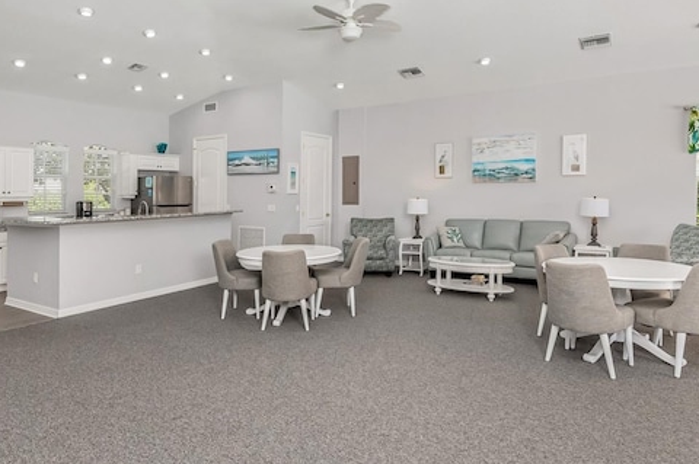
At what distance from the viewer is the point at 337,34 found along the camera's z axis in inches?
231

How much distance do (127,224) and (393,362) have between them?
3757 mm

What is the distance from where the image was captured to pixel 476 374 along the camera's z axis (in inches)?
141

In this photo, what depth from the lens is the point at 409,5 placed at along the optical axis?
5.06 m

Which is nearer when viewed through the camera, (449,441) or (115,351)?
(449,441)

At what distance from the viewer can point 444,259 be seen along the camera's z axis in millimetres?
6343

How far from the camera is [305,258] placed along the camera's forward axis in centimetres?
444

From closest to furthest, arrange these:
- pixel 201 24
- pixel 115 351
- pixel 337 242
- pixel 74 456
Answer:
pixel 74 456, pixel 115 351, pixel 201 24, pixel 337 242

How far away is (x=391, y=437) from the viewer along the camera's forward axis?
105 inches

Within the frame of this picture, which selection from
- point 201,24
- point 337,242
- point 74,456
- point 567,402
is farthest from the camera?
point 337,242

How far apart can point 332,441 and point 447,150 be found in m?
6.20

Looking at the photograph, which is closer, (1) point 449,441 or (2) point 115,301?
(1) point 449,441

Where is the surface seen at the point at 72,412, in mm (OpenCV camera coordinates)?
(-1658, 1074, 2861)

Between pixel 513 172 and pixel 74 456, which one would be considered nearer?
pixel 74 456

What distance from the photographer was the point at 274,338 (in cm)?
440

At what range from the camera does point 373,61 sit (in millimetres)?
6719

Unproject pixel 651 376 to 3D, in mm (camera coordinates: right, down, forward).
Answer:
(2160, 1027, 3584)

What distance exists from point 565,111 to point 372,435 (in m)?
6.15

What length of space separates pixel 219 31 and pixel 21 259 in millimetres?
3555

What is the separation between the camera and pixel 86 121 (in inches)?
299

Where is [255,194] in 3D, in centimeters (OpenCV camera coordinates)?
(-155, -63, 780)

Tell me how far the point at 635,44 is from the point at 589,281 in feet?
13.1

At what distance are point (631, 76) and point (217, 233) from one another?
6229 millimetres
